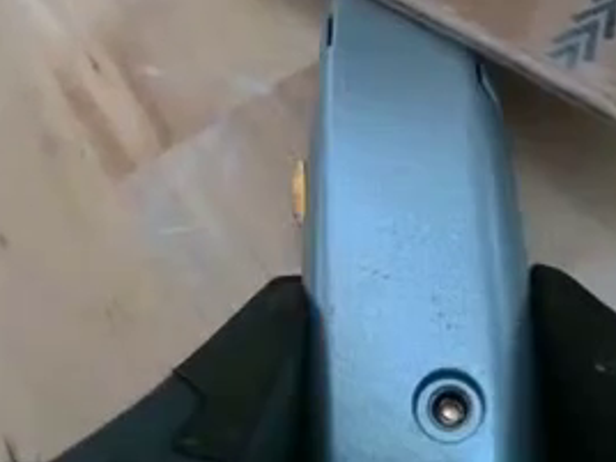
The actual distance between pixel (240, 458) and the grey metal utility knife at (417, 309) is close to 0.03m.
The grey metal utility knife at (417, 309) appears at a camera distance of 0.09m.
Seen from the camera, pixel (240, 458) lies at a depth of 0.06m.
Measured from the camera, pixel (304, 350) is 0.09m away.
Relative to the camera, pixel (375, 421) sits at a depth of 0.08m.
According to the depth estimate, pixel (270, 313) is 0.09m from the camera.
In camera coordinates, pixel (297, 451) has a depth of 0.09m.
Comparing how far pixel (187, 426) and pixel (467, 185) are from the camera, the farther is pixel (467, 185).
